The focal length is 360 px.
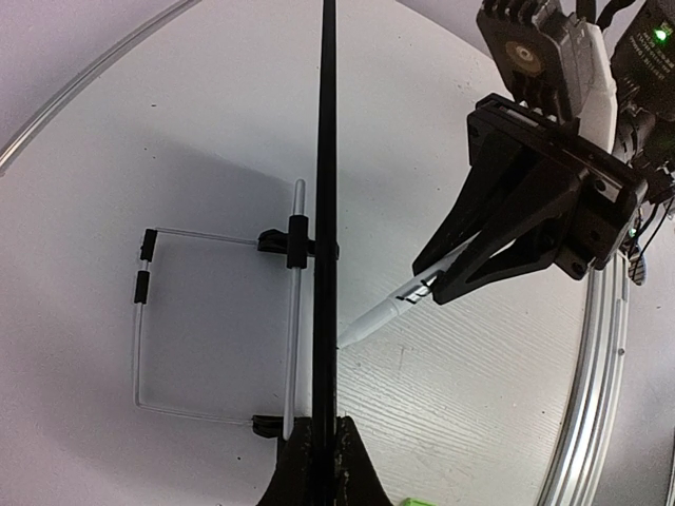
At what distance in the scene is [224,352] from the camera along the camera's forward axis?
283 mm

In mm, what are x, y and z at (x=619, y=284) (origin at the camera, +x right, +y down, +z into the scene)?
(459, 59, 436)

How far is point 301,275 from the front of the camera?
32.3cm

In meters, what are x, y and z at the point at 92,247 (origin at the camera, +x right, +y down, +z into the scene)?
(-0.217, 0.001, 0.281)

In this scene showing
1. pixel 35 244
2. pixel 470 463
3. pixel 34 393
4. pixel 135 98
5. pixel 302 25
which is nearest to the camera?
pixel 34 393

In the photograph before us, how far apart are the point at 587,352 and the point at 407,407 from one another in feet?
0.917

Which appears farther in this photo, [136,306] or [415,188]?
[415,188]

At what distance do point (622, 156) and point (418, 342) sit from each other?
0.797ft

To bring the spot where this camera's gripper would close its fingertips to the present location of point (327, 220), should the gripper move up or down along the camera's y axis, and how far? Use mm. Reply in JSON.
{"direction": "up", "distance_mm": 59}

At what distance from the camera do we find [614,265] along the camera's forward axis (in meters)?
0.447

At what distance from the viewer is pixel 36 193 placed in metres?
0.281

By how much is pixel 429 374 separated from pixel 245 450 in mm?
182

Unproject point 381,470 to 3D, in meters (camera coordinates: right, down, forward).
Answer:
(0.047, 0.200, 0.276)

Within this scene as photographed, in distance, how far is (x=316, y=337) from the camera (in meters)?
0.086

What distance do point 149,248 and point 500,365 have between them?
14.48 inches

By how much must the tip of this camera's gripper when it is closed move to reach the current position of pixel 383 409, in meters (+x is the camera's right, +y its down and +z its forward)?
(0.049, 0.095, 0.204)

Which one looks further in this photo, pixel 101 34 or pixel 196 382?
pixel 101 34

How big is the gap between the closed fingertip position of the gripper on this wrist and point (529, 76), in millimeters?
135

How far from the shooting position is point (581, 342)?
387mm

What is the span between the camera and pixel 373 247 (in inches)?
13.96

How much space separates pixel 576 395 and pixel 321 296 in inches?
17.53

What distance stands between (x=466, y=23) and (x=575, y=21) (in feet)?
2.034

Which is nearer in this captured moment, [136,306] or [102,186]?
[136,306]

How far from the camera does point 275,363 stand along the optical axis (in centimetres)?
29.1

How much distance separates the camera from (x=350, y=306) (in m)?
0.326

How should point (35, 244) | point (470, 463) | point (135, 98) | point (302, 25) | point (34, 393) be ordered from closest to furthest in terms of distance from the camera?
point (34, 393) → point (35, 244) → point (470, 463) → point (135, 98) → point (302, 25)

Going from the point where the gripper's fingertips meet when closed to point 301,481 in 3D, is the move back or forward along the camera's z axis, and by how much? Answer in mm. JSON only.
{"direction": "back", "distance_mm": 32}
